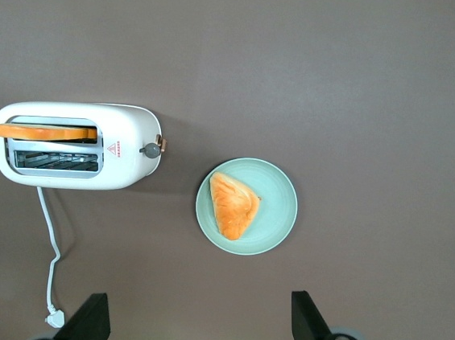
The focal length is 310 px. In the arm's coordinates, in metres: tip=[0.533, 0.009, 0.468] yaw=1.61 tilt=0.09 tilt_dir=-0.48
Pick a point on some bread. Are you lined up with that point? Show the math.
Bread: at (236, 202)
Where the gripper would land: (228, 163)
Offset right in the picture ≈ 0.015 m
Offset up in the picture ≈ -0.072 m
Picture right, in the arm's axes = (cos(yaw), sin(yaw)) = (cos(1.61), sin(1.61)) = (-0.039, 0.999)
Picture up, in the arm's axes = (-sin(yaw), cos(yaw)) = (-0.999, -0.039)
Move = offset right × picture right + offset up × picture up = 0.015 × (-0.039, 0.999) + (-0.072) × (-0.999, -0.039) = (0.071, 0.018) m
Goal = tip + move = (0.533, 0.009) + (0.071, 0.018) = (0.604, 0.027) m
Length of the move = √(0.071² + 0.018²) = 0.073 m
Lined up (within 0.02 m)? 0.073 ≥ 0.02, so no
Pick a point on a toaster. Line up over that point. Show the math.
Toaster: at (123, 149)
Where the gripper would land: (228, 163)
Offset right in the picture ≈ -0.148 m
Offset up in the picture ≈ 0.042 m
Picture right, in the arm's axes = (cos(yaw), sin(yaw)) = (cos(1.61), sin(1.61)) = (-0.039, 0.999)
Picture up, in the arm's axes = (-sin(yaw), cos(yaw)) = (-0.999, -0.039)
Move = offset right × picture right + offset up × picture up = -0.148 × (-0.039, 0.999) + 0.042 × (-0.999, -0.039) = (-0.036, -0.149) m
Goal = tip + move = (0.533, 0.009) + (-0.036, -0.149) = (0.497, -0.140) m
Length of the move = √((-0.036)² + (-0.149)²) = 0.153 m
Already lined up (within 0.02 m)? 0.153 ≥ 0.02, so no
